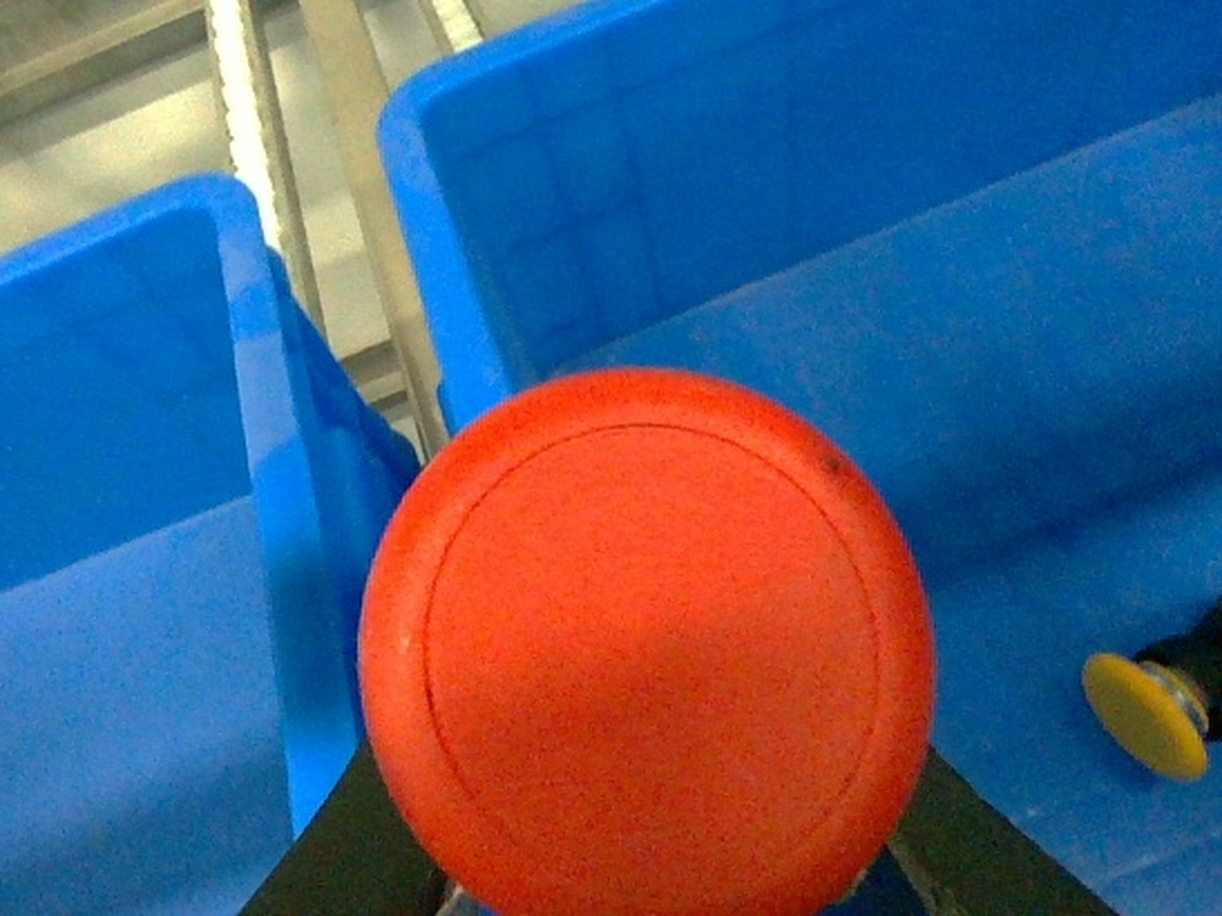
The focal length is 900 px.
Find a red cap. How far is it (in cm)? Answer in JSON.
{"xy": [648, 649], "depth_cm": 5.8}
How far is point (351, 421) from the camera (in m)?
0.294
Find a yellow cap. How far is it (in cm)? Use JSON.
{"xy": [1144, 713], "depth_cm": 25.9}
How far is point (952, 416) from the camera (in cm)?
35.6
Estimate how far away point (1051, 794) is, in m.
0.276
